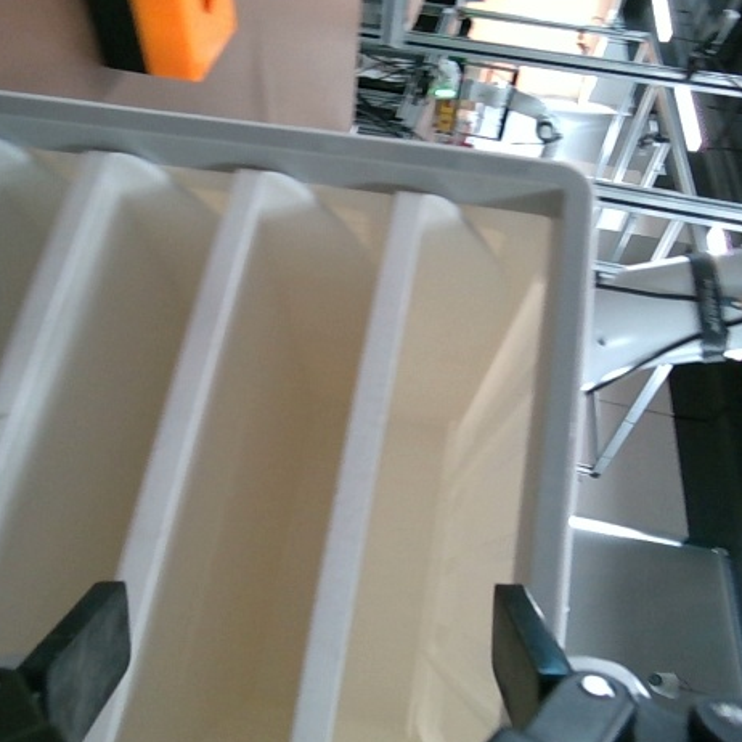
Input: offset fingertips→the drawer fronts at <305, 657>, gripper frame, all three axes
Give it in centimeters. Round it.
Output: left by 0 centimeters, down by 3 centimeters, forward by 3 centimeters
